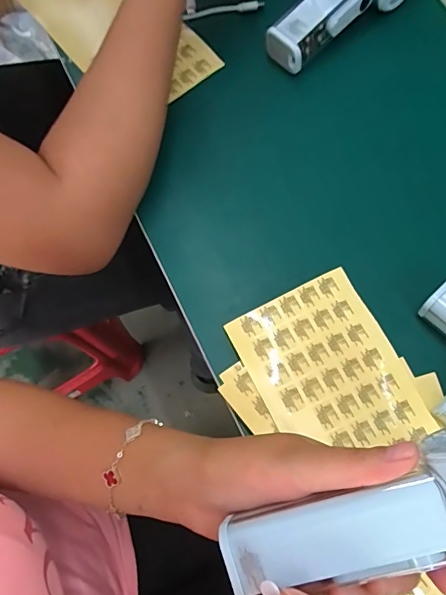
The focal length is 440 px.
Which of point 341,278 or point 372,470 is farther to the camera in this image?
point 341,278

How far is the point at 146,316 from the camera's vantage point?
109.3 cm

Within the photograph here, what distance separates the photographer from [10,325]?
55.3 cm

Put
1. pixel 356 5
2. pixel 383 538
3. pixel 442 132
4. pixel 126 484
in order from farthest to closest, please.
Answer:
pixel 442 132, pixel 356 5, pixel 126 484, pixel 383 538

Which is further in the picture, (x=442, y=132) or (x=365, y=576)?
(x=442, y=132)

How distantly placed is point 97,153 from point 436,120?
34.4 centimetres

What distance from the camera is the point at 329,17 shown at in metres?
0.415

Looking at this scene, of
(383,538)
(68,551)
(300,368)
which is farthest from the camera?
(68,551)

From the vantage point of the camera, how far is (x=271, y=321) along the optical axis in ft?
1.108

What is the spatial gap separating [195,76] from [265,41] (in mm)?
70

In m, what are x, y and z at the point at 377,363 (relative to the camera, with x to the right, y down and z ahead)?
(0.115, 0.051, 0.320)

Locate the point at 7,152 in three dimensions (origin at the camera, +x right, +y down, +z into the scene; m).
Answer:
(-0.146, -0.094, 0.316)

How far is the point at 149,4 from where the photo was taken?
351mm

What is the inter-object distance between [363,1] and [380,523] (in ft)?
1.427

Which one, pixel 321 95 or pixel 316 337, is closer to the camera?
pixel 316 337

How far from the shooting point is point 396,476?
0.583ft

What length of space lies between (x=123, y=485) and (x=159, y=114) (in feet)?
0.881

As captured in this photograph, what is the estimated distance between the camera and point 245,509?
0.202 m

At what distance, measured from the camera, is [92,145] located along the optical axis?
328 millimetres

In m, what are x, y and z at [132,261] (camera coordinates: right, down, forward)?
(-0.109, -0.038, 0.543)

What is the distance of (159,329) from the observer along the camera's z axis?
1.107 metres

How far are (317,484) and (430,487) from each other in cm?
4.7

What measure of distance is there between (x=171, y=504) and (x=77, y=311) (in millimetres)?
405
